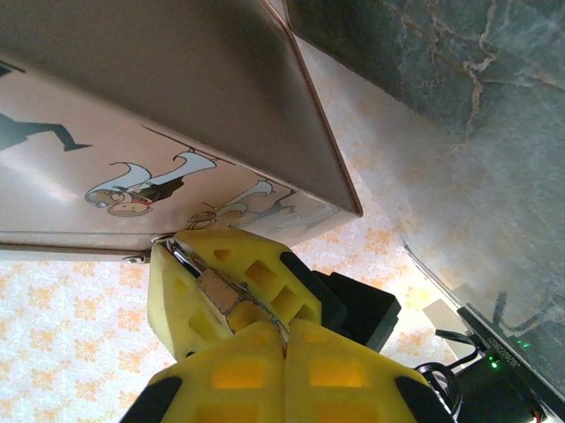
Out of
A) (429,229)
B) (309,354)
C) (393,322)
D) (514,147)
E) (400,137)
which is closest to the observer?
(309,354)

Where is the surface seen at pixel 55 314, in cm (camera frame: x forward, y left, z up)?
(68.6, 46.4, -21.2)

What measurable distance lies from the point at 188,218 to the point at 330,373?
0.086 m

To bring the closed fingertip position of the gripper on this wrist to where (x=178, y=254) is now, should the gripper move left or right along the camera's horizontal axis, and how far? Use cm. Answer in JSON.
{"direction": "left", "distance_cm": 3.7}

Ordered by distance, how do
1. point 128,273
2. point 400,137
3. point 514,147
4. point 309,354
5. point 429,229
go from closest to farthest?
point 309,354, point 514,147, point 400,137, point 429,229, point 128,273

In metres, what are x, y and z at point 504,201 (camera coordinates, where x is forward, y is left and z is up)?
(0.125, -0.080, 0.003)

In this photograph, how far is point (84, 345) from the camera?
2.284ft

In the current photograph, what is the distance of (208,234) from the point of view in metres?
0.125

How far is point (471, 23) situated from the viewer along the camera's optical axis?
0.080 metres

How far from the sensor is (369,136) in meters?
0.276

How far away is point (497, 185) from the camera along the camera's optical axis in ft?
0.403

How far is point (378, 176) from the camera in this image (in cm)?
37.2

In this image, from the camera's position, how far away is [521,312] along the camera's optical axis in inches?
7.85

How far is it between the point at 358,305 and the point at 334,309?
2.9cm

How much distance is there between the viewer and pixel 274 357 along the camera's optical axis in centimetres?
7.0

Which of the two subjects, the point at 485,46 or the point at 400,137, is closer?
the point at 485,46

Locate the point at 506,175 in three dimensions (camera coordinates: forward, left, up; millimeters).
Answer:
(112, -72, 11)

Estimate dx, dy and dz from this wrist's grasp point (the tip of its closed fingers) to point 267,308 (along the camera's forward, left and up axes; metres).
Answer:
(0.006, 0.006, 0.006)

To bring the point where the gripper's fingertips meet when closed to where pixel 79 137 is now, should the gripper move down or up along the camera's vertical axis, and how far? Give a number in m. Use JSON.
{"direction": "up", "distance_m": 0.051}

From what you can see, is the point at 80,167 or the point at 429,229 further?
the point at 429,229

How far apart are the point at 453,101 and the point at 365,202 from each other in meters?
0.515

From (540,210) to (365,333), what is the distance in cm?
7.8

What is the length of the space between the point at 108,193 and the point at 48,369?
823 mm

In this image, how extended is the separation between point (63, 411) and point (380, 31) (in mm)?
929

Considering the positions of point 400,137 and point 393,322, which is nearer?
point 393,322

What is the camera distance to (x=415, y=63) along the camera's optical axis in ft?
0.392

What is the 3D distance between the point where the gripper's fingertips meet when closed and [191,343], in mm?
37
